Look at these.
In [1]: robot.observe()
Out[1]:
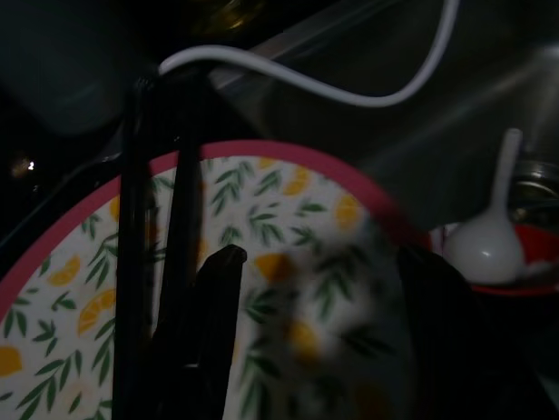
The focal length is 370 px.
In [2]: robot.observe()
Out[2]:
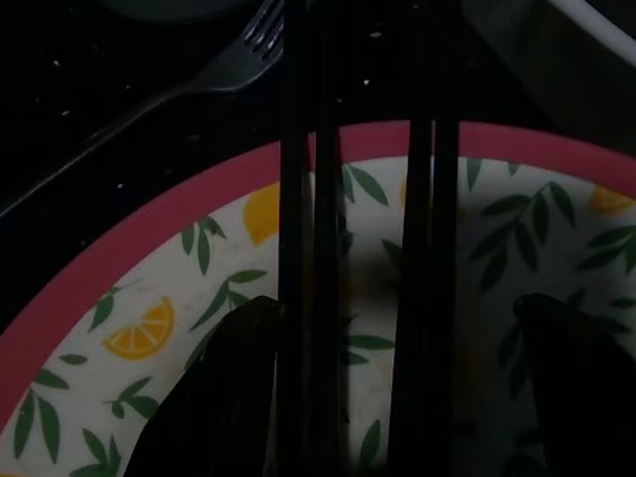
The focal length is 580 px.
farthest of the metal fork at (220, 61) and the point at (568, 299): the metal fork at (220, 61)
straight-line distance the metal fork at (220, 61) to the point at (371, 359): 133 mm
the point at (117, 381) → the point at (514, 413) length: 93 mm
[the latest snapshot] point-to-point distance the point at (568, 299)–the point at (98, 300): 118 mm
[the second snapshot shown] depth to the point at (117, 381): 140 mm
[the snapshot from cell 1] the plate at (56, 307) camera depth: 186 mm
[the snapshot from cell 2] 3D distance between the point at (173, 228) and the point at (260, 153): 32 mm
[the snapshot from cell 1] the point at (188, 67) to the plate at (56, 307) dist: 222 mm
